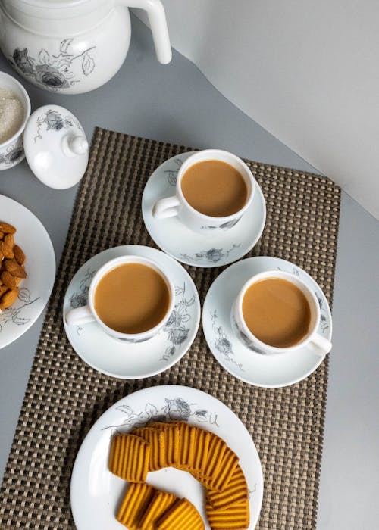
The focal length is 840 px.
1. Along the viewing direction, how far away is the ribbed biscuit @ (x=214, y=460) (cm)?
85.3 cm
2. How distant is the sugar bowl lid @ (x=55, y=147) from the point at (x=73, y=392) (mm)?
263 mm
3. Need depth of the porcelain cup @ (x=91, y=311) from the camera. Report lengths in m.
0.825 m
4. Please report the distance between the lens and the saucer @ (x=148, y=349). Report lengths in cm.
87.8 cm
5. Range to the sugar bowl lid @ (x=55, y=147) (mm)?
889 mm
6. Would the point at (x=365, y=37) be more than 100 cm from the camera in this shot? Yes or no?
No
